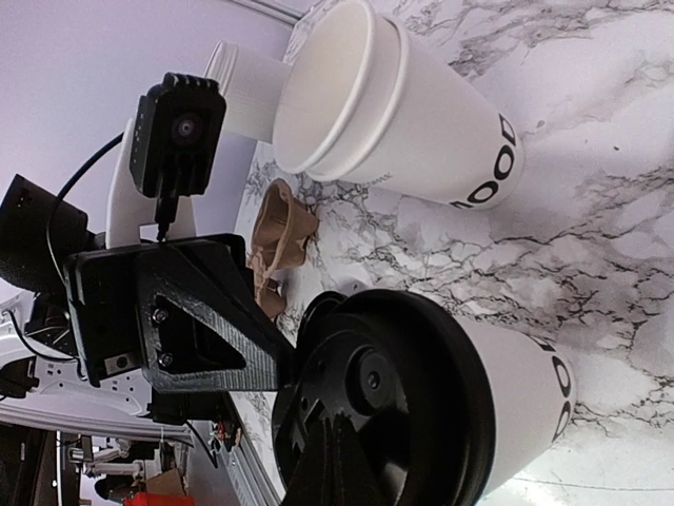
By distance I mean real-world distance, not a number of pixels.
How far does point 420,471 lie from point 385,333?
0.123 ft

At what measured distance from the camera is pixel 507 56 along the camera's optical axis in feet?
0.679

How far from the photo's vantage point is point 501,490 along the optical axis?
0.507 ft

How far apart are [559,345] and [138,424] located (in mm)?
881

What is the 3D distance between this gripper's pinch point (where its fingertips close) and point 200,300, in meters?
0.068

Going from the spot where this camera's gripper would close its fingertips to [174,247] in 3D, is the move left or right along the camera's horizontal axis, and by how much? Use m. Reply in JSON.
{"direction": "left", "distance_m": 0.069}

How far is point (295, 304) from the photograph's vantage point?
16.22 inches

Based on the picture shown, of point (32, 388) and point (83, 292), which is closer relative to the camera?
point (83, 292)

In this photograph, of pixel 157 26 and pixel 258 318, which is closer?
pixel 258 318

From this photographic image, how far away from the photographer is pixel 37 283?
6.90 inches

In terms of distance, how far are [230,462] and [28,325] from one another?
1.356 feet

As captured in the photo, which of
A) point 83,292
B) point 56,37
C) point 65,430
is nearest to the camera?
point 83,292

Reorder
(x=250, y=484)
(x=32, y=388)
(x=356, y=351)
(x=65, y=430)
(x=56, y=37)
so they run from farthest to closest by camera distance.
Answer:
1. (x=65, y=430)
2. (x=56, y=37)
3. (x=250, y=484)
4. (x=32, y=388)
5. (x=356, y=351)

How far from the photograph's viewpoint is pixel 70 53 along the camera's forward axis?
523 millimetres

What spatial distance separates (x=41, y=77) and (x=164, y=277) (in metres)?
0.716

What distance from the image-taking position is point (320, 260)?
1.250 ft

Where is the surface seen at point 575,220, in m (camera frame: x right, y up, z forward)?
(0.127, 0.015, 0.157)

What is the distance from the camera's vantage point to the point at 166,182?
0.147 meters

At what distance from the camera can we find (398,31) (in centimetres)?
12.6

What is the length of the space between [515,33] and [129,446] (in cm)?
157.5

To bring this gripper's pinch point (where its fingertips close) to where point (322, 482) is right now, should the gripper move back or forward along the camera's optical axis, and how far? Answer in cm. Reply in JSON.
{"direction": "back", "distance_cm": 3.0}

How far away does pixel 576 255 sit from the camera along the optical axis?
154 mm

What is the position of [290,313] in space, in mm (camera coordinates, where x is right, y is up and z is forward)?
(-45, -74, 422)

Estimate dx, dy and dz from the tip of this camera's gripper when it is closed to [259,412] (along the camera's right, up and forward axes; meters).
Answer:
(-0.094, -0.166, 0.356)

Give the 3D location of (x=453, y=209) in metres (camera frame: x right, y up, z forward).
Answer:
(0.084, 0.027, 0.235)

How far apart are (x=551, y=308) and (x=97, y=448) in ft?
4.851

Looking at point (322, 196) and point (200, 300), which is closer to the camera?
point (200, 300)
